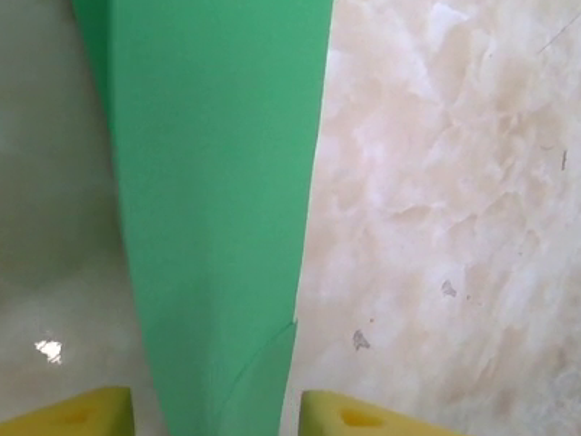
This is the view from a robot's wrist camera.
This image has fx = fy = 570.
The spot at pixel column 213, row 48 appears at a camera distance of 11.9 centimetres.
The distance from the camera to the spot at pixel column 65, row 211 comes out to 11.0 centimetres.
Going straight from the spot at pixel column 65, row 211 to the spot at pixel column 213, row 48 covers 4.6 centimetres.
The estimated distance from the spot at pixel column 259, row 5 to the spot at pixel column 282, row 160 is 3.8 centimetres.
